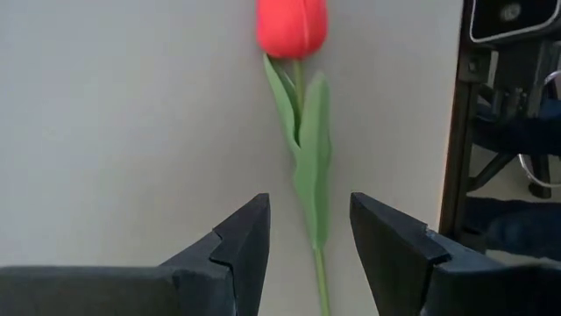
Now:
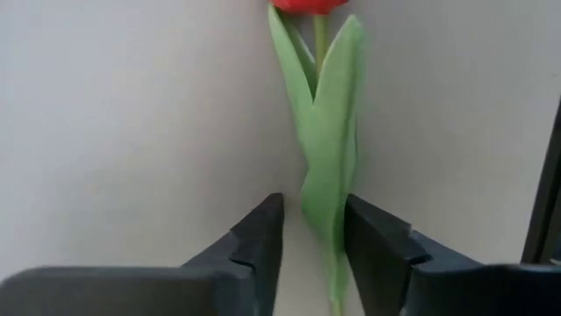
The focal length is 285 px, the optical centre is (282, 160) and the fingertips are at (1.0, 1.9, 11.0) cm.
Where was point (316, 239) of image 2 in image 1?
[300, 204]
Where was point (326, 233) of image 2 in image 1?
[309, 205]
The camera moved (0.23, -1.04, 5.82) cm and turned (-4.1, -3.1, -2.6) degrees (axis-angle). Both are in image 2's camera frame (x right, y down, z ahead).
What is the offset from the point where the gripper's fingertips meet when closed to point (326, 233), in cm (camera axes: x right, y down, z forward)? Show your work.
Same point in image 1: (309, 205)
Lens distortion: small
Without the rotation = (309, 205) rotated by (4.1, 3.1, 2.6) degrees = (323, 186)
Shift in y = 186 - 233 = -47 px
Pixels from centre = 186 - 160 = 26 px
Depth = (focal length * move down - pixels from centre * move ahead) / shift = (285 * (-1.04) - 26 * 5.82) / (-47) = (-296.4 - 151.32) / (-47) = -447.72 / (-47) = 9.5 cm
Right of the camera = (x - centre x) * depth / focal length = (326 - 282) * 9.5 / 285 = 1.5 cm
Down from the camera = (y - centre y) * depth / focal length = (233 - 160) * 9.5 / 285 = 2.4 cm
From the fingertips = (right, down, depth) - fingertips = (1.5, 2.4, 9.5) - (1.0, 1.9, 11.0) = (0.5, 0.5, -1.5) cm
Is that point where the fingertips would close? yes
